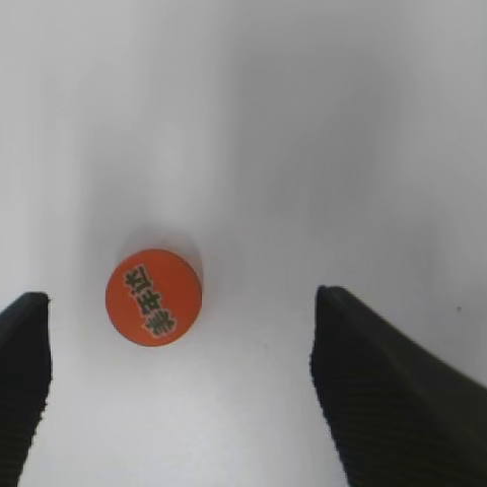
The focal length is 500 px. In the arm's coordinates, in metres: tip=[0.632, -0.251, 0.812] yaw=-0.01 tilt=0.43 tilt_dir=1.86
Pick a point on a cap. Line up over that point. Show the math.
Cap: at (153, 296)
Going straight down, the gripper lands at: (192, 310)
Error right in the picture ≈ -0.011 m
Error up in the picture ≈ 0.004 m
Picture right, in the arm's axes = (cos(yaw), sin(yaw)) = (cos(-0.01), sin(-0.01)) = (1.000, -0.010)
Picture up, in the arm's axes = (-sin(yaw), cos(yaw)) = (0.010, 1.000)
Move = error right * picture right + error up * picture up = -0.011 * (1.000, -0.010) + 0.004 * (0.010, 1.000) = (-0.011, 0.004) m
Goal = tip + move = (0.632, -0.251) + (-0.011, 0.004) = (0.621, -0.247) m
Distance to move = sqrt((-0.011)^2 + 0.004^2) = 0.012 m
Lined up to begin with (within 0.02 m)? 0.012 < 0.02, so yes
